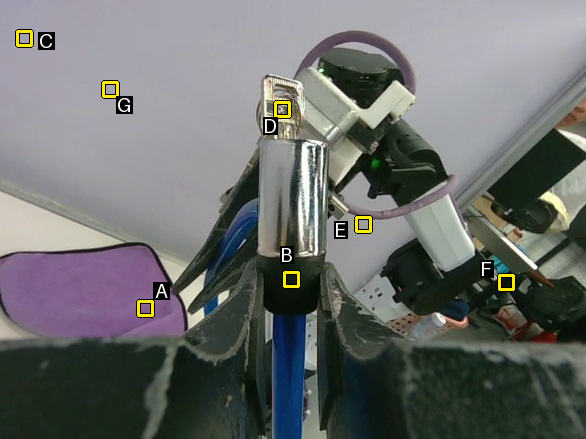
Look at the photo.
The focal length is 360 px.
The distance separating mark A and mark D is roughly 62 centimeters.
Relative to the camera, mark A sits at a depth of 64 centimeters.
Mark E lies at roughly 83 centimeters from the camera.
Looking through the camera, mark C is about 58 centimeters away.
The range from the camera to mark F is 341 centimeters.
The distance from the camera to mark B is 12 centimeters.
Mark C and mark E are 72 centimeters apart.
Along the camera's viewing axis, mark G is 63 centimeters out.
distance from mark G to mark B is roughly 66 centimeters
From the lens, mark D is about 12 centimeters away.
